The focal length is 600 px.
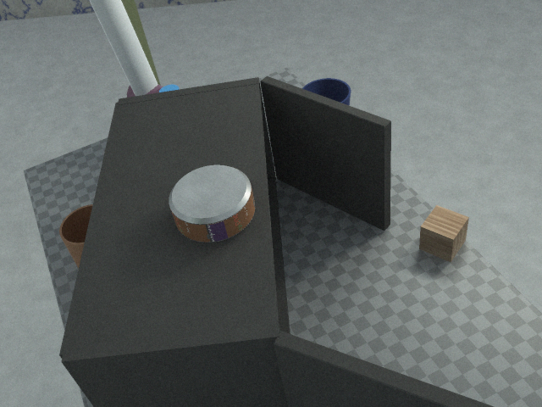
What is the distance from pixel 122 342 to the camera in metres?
0.52

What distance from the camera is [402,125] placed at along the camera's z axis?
2.46 meters

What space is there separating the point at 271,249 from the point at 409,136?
6.341 ft

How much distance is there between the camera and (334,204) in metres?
0.85

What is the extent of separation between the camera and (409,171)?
2263 millimetres

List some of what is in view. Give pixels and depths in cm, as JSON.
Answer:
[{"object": "block", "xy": [443, 233], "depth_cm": 74.3}, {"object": "can", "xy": [212, 203], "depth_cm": 58.4}]

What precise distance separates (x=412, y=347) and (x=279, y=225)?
9.88 inches

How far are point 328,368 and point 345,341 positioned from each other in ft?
0.71

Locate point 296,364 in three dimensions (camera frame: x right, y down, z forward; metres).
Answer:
(0.022, 0.137, 0.511)

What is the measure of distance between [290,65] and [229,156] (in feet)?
7.53

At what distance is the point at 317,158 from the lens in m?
0.81

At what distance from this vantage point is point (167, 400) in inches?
22.64

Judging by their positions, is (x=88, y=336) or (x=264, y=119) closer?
(x=88, y=336)

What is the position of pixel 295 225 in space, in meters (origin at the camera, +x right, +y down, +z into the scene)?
(0.035, 0.031, 0.845)

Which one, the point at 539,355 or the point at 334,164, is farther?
the point at 334,164

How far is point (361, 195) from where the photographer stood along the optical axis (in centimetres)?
79.7

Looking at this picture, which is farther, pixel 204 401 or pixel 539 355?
pixel 539 355

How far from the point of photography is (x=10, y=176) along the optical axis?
2572 mm
